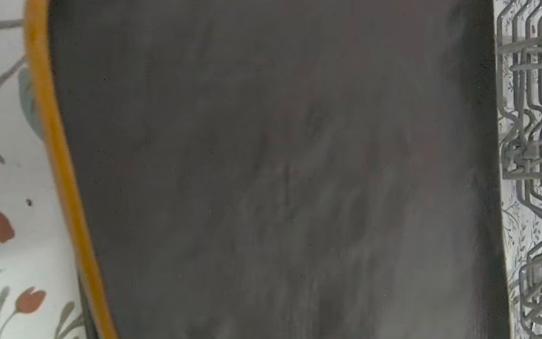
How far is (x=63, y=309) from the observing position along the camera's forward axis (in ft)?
0.421

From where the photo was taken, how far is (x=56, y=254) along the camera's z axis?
0.420 feet

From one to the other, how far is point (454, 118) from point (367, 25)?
0.216 ft

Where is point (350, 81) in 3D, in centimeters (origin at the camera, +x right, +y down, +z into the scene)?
(2.1, -2.4, 13.9)

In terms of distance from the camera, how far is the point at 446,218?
18.8cm

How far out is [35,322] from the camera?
122 millimetres

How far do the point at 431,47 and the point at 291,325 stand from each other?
106 millimetres

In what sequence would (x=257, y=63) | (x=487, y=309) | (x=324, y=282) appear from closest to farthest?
(x=257, y=63)
(x=324, y=282)
(x=487, y=309)

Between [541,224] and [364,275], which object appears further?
[541,224]

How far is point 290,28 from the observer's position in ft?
0.394

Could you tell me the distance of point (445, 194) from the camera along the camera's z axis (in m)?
0.186

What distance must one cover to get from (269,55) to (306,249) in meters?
0.051

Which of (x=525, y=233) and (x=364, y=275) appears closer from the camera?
(x=364, y=275)

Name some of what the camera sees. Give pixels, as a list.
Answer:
- black square orange-rimmed plate (286, 202)

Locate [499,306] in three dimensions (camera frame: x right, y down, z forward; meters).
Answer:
(0.108, 0.064, 0.229)

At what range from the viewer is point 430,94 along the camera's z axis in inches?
6.86

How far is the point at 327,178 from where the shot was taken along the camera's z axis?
0.436ft

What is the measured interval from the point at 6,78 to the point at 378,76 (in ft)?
0.371
